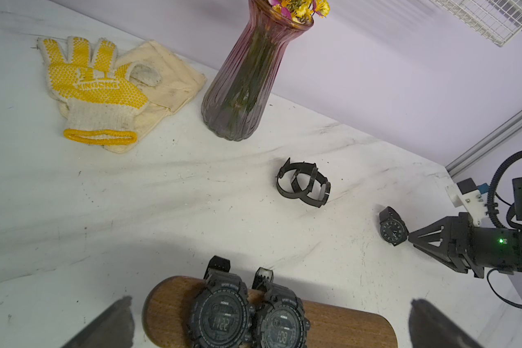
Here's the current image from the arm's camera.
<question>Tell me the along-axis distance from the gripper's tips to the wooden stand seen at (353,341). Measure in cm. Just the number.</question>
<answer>10.6</answer>
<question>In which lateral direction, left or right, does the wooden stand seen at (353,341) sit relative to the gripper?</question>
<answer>right</answer>
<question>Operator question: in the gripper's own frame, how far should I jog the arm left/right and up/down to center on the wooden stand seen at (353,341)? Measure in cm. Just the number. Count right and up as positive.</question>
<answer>7.8, -18.6</answer>
